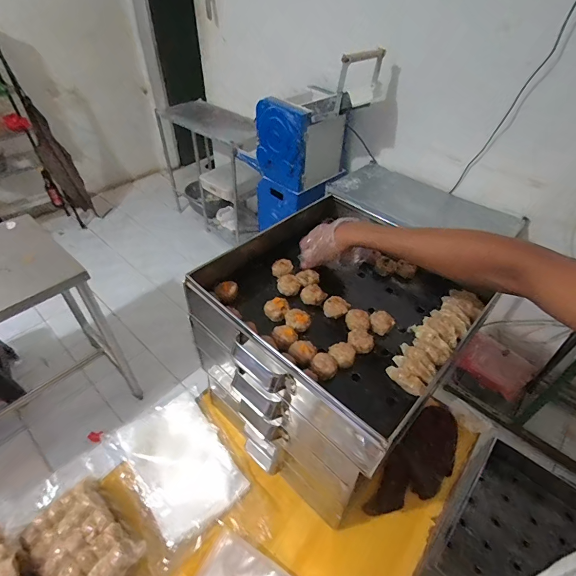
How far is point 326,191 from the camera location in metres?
1.592

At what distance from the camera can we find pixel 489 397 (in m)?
1.677

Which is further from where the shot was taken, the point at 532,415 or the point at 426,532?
the point at 532,415

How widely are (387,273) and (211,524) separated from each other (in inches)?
22.67

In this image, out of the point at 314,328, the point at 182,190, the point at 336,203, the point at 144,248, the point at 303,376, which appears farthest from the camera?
the point at 182,190

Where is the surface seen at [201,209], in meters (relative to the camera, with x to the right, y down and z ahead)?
(-0.623, -0.563, 2.490)

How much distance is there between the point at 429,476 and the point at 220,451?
459 mm

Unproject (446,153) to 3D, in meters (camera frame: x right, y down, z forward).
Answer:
(0.713, -0.606, 1.569)

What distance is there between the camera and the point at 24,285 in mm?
1177

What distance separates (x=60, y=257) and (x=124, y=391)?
0.732 metres

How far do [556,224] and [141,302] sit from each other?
7.029 feet

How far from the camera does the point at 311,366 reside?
53.5cm

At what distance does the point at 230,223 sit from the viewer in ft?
7.807

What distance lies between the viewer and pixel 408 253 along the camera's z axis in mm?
518

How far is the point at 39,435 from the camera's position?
62.16 inches

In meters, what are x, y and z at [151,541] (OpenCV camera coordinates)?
(-0.253, 0.470, 0.645)

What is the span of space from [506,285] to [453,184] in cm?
140.7

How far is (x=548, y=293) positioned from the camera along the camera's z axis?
36.5cm

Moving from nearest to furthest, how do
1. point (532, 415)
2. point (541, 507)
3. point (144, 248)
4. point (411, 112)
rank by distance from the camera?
point (541, 507), point (411, 112), point (532, 415), point (144, 248)

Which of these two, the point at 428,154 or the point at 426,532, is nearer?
the point at 426,532

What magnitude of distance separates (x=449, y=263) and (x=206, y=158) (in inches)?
98.65

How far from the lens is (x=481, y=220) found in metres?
1.541
